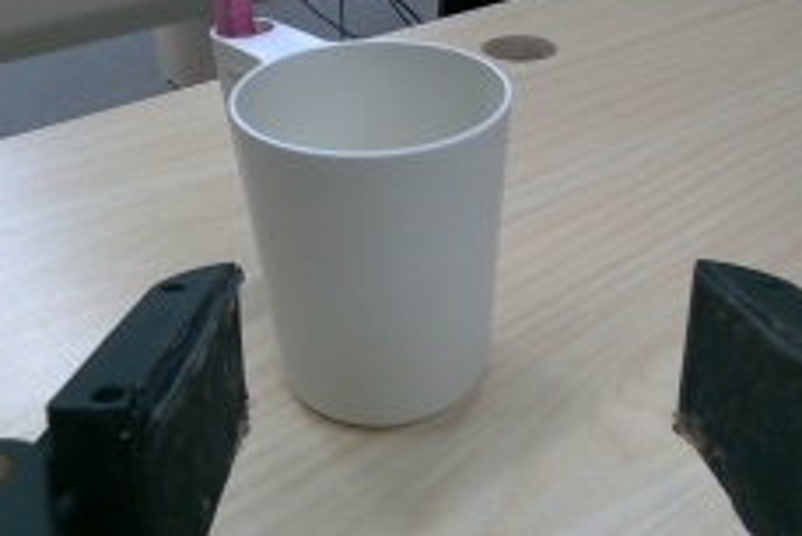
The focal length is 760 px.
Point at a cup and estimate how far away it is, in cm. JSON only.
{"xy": [365, 117], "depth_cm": 24.4}
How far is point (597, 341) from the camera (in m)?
0.26
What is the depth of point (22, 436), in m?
0.24
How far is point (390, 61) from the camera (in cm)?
23.4
